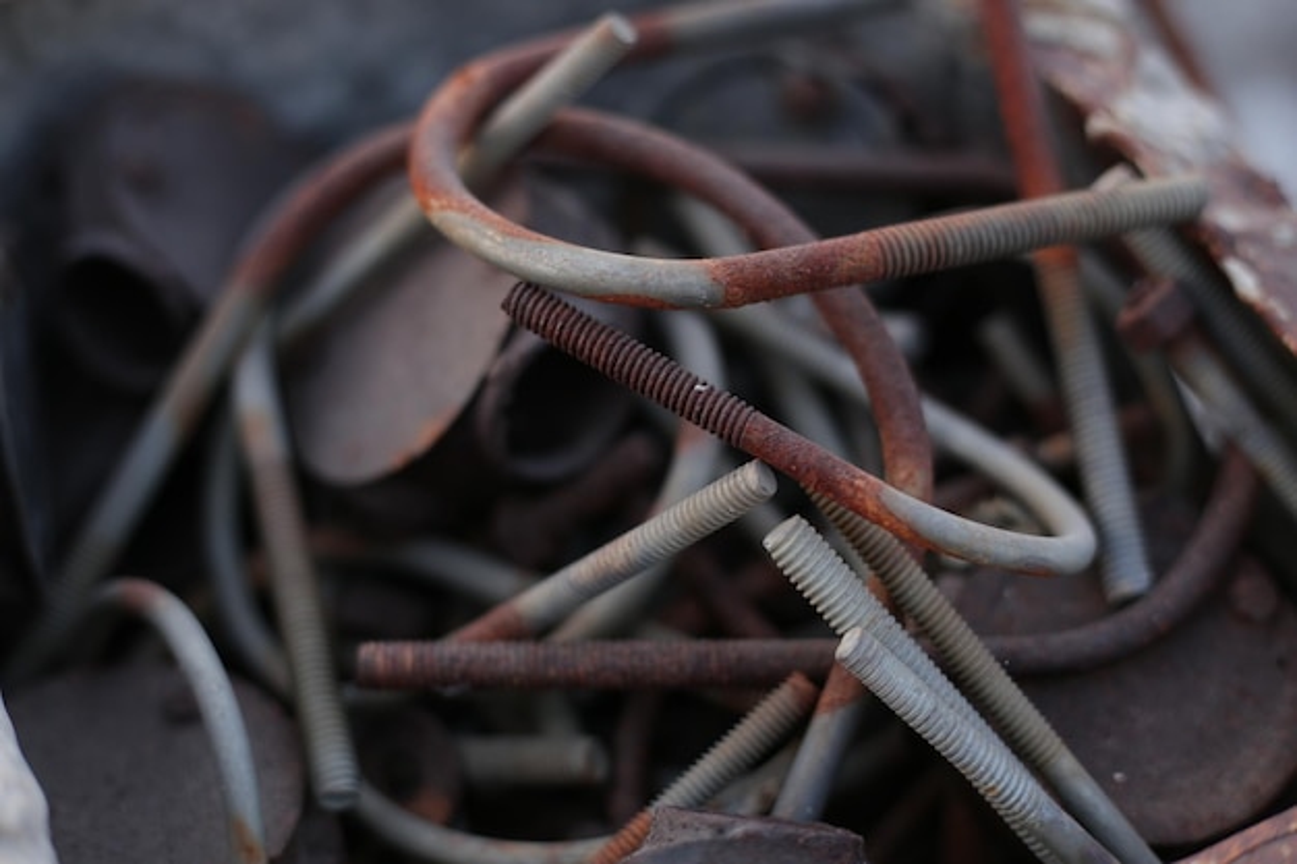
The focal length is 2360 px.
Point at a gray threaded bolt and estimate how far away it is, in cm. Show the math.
Position in the image: (293, 581)
Opposite edges: (260, 328), (342, 809)
Span in the image = sqrt((342 - 260)**2 + (809 - 328)**2) = 488 px
Real span ~ 11.1 cm
Distance from the camera = focal length * real span / span in the image = 2360 * 11.1 / 488 = 53.7 cm
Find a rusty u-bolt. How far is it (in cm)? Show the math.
Position in the image: (790, 446)
Opposite edges: (504, 305), (1076, 570)
Span in the image = sqrt((1076 - 504)**2 + (570 - 305)**2) = 630 px
Real span ~ 11.9 cm
Distance from the camera = focal length * real span / span in the image = 2360 * 11.9 / 630 = 44.6 cm
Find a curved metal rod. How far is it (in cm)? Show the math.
Position in the image: (740, 270)
Opposite edges: (417, 195), (1194, 214)
Span in the image = sqrt((1194 - 417)**2 + (214 - 195)**2) = 777 px
Real span ~ 15.6 cm
Distance from the camera = focal length * real span / span in the image = 2360 * 15.6 / 777 = 47.4 cm
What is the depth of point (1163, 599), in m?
0.50
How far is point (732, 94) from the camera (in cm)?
64.9
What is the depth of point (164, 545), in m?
0.59
